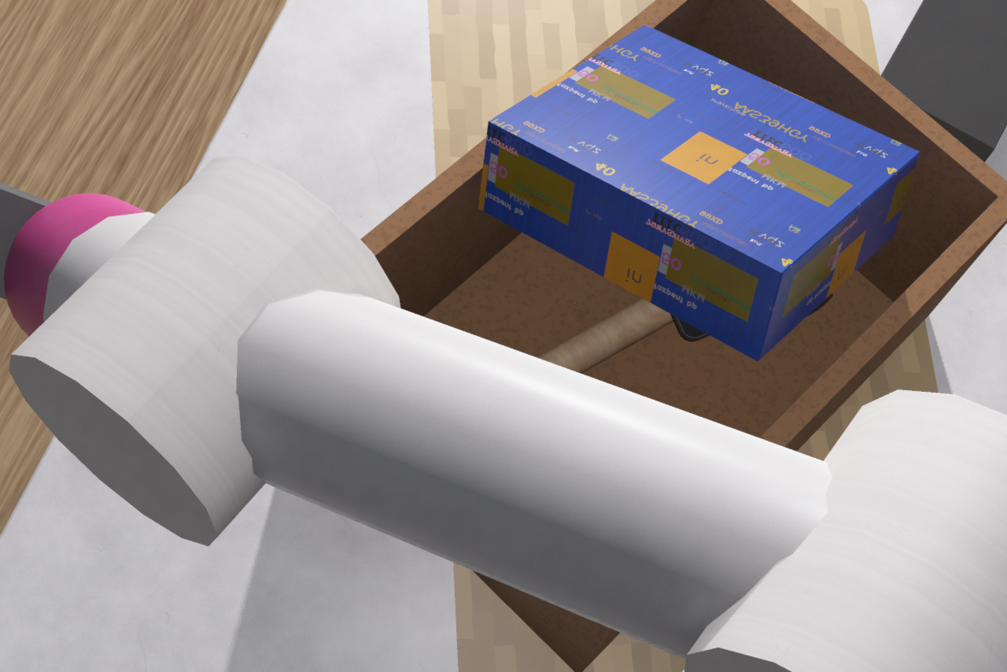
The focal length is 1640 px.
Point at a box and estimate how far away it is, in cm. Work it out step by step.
Pixel: (696, 186)
Opposite edges: (535, 91), (859, 267)
Size in pixels = √((859 − 535)² + (267 − 91)²) = 369 px
True size ≈ 21.9 cm
Distance = focal length × true size ÷ size in pixels = 1640 × 21.9 ÷ 369 = 97.3 cm
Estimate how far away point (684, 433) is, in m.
0.486
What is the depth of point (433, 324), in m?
0.533
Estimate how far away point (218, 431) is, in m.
0.518
